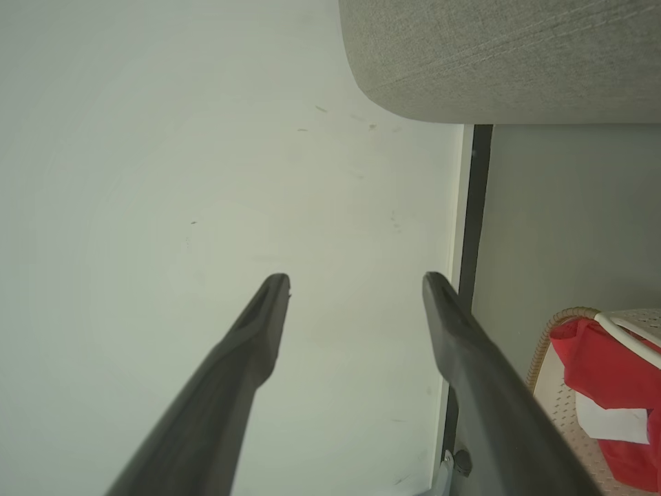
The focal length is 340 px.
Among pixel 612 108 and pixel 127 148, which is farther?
pixel 127 148

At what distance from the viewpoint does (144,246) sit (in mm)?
648

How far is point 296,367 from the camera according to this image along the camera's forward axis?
0.79 metres

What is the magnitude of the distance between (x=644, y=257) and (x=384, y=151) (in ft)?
1.46

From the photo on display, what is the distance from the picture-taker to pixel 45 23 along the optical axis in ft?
1.67

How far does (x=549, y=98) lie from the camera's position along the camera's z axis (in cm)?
19.3

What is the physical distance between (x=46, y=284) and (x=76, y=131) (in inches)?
11.24

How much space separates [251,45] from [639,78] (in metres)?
0.56

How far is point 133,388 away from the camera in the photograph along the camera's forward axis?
749mm

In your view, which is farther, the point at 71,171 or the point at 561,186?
the point at 71,171

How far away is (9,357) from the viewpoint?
0.67 metres

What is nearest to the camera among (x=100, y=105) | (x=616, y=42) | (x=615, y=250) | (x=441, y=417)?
(x=616, y=42)

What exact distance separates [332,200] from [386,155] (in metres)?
0.13

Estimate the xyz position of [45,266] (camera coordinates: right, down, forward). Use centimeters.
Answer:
(-50.8, 3.3, 62.8)

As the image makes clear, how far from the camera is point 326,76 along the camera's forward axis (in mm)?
585

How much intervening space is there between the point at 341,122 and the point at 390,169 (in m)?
0.13

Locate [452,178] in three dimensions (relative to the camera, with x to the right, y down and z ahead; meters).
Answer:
(0.253, -0.144, 0.669)

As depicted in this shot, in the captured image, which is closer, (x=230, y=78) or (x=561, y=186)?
(x=561, y=186)

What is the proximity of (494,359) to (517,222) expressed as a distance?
628 millimetres

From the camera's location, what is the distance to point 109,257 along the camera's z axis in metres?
0.65

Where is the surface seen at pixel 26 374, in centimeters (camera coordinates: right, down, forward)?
(-62.0, 25.7, 69.3)

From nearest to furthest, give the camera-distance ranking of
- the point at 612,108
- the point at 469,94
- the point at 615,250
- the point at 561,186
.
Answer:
1. the point at 612,108
2. the point at 469,94
3. the point at 615,250
4. the point at 561,186

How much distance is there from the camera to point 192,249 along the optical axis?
664 millimetres
